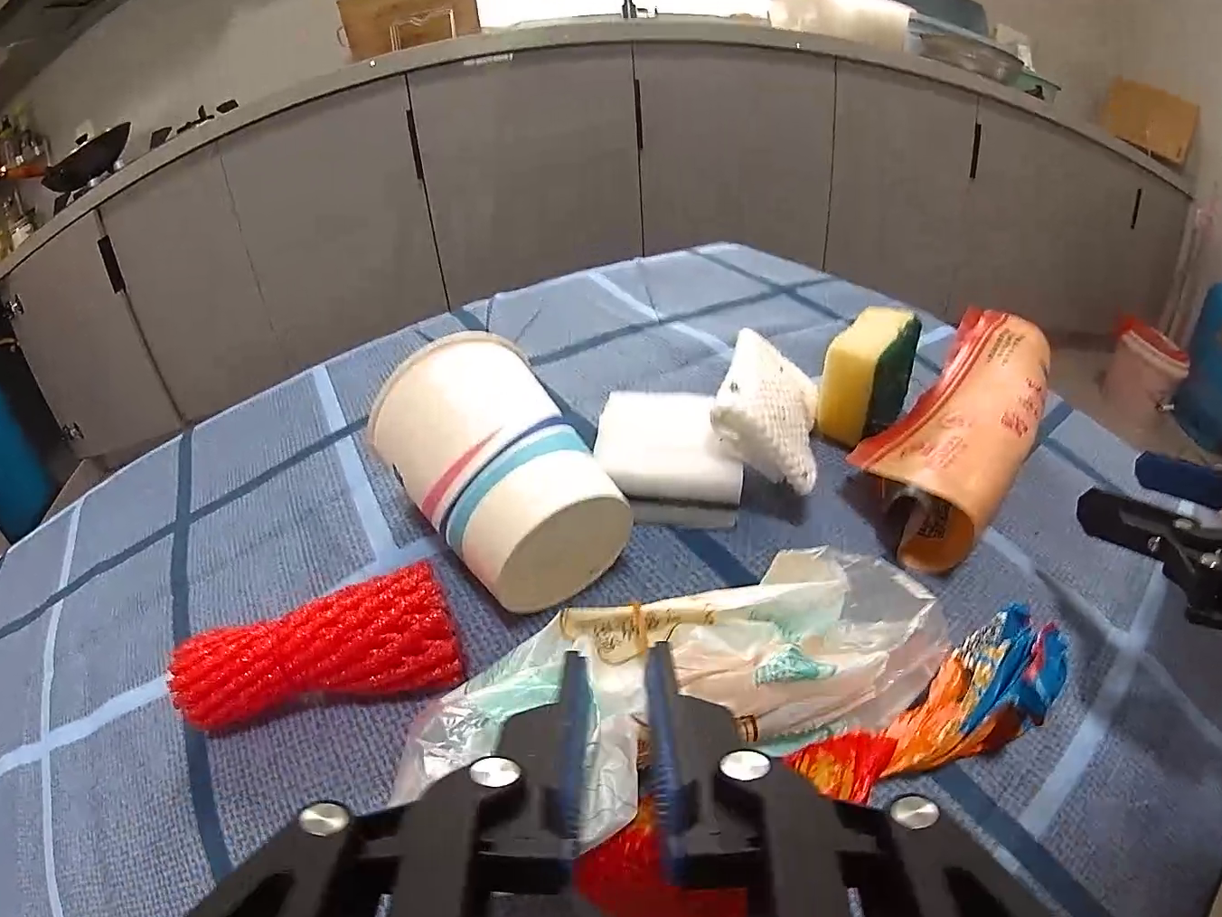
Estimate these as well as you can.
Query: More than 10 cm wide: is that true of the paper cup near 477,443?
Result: No.
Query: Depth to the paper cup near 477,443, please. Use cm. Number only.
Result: 16.8
